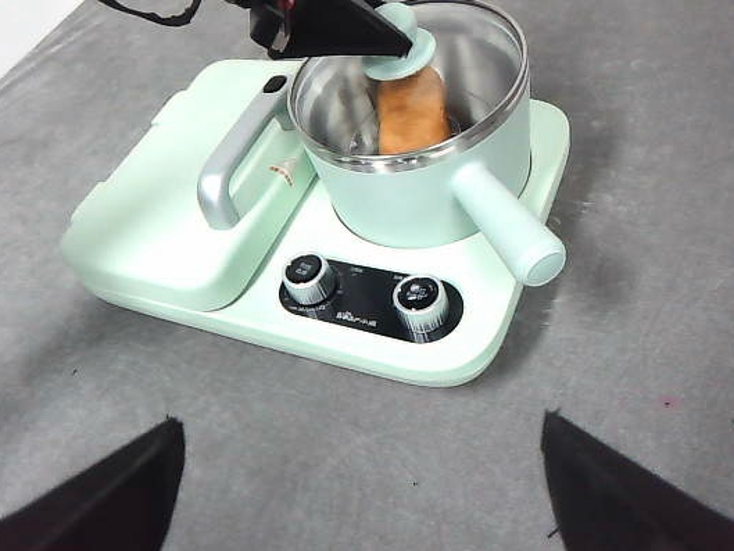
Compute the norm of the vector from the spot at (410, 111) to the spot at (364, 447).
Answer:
0.222 metres
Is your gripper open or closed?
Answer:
It is open.
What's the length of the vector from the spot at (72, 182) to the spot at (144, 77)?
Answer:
0.187 metres
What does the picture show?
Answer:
A mint-green countertop cooking appliance with two knobs and a lidded section sits on a grey surface, while a black gripper-like tool holds a pale green knobbed item over its pot, where there is an orange-brown object.
